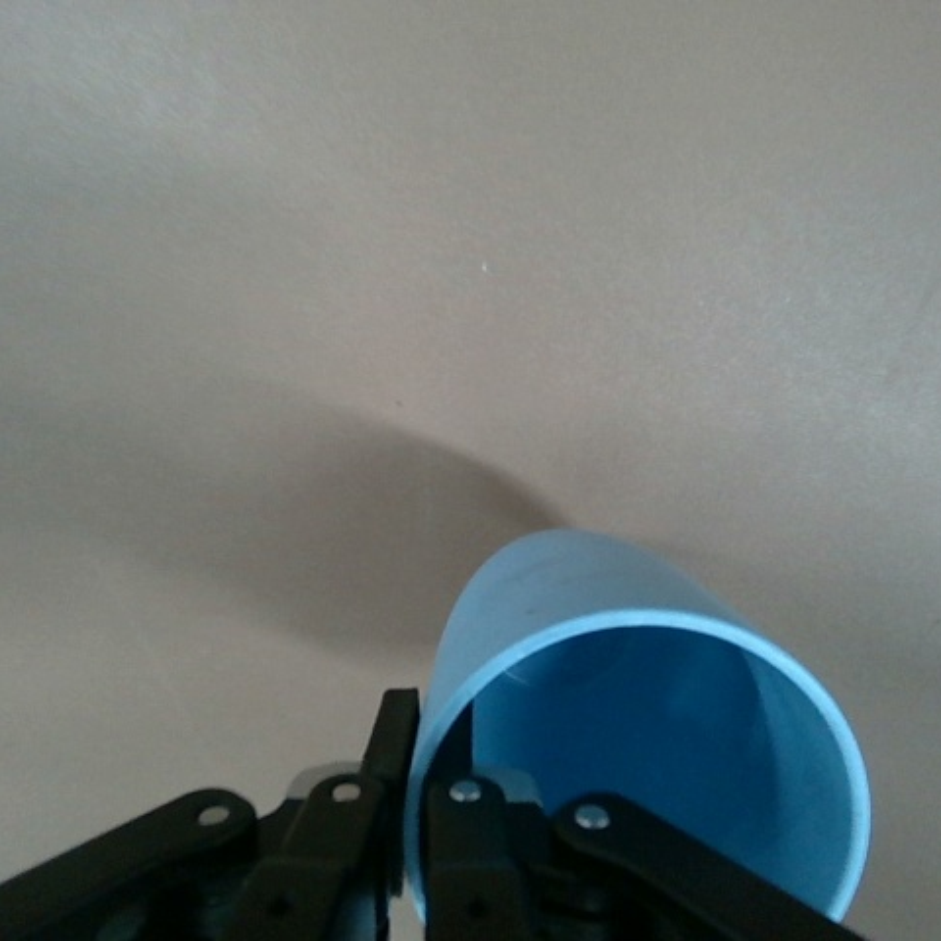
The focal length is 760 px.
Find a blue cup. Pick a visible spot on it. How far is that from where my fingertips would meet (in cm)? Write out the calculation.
Where the fingertips would meet: pixel (425, 766), depth ≈ 16.4 cm
Blue cup: pixel (643, 718), depth ≈ 19.1 cm
Ahead = object depth - fingertip depth = 19.1 - 16.4 = 2.7 cm
Right of the fingertips ≈ 5.3 cm
Down from the fingertips ≈ -0.2 cm
Total distance = √(ahead² + right² + down²) = √(2.7² + 5.3² + (-0.2)²) = 6.0 cm
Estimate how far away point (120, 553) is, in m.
0.238
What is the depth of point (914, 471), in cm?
23.0
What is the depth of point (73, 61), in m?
0.204
